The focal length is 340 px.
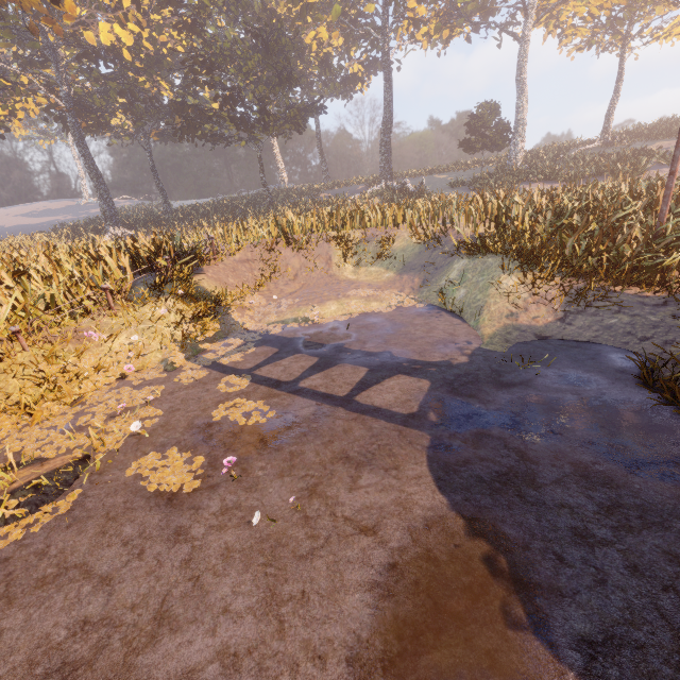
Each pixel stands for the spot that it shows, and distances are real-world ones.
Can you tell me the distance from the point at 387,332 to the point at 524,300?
3207 millimetres

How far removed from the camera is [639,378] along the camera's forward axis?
530cm

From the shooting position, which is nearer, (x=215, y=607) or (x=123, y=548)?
(x=215, y=607)

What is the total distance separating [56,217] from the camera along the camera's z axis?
61.7 metres

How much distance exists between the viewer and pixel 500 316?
772 cm

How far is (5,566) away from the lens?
11.4 ft

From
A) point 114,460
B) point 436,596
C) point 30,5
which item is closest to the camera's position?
point 436,596

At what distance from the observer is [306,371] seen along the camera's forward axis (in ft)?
22.5

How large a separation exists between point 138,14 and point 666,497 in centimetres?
4804

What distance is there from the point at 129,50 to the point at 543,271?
4366 centimetres

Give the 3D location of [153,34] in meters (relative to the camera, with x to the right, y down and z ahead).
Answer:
(-19.33, -31.67, 35.25)

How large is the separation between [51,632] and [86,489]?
183cm

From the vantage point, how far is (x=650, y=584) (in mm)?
2734

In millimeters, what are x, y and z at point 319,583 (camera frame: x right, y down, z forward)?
(-183, 2157, 3008)

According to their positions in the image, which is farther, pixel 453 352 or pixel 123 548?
pixel 453 352

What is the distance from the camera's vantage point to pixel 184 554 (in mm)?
3408

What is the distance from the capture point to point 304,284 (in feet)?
42.9

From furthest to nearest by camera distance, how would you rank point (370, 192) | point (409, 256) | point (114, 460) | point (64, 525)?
point (370, 192) → point (409, 256) → point (114, 460) → point (64, 525)

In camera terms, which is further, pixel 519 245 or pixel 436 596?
pixel 519 245

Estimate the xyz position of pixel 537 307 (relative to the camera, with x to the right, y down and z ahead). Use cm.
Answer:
(443, -73, 765)

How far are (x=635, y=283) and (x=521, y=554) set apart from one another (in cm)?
782

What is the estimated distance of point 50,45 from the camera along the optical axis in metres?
31.7

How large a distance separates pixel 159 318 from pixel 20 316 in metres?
3.55
